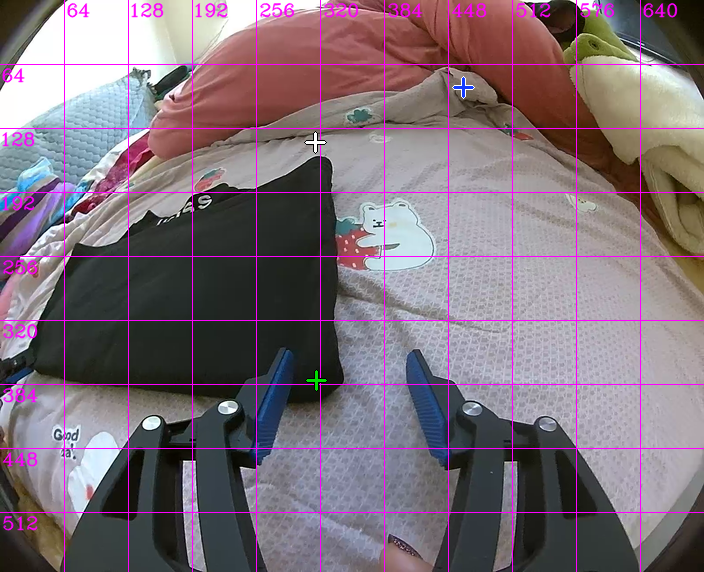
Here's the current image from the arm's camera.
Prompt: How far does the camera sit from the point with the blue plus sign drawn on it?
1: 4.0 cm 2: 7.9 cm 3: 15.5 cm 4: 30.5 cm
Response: 4

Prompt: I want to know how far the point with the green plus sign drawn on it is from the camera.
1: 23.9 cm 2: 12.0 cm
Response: 2

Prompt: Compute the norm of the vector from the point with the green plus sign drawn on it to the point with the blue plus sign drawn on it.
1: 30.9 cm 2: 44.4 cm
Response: 2

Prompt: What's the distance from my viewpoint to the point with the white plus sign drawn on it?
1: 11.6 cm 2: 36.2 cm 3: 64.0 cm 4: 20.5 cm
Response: 2

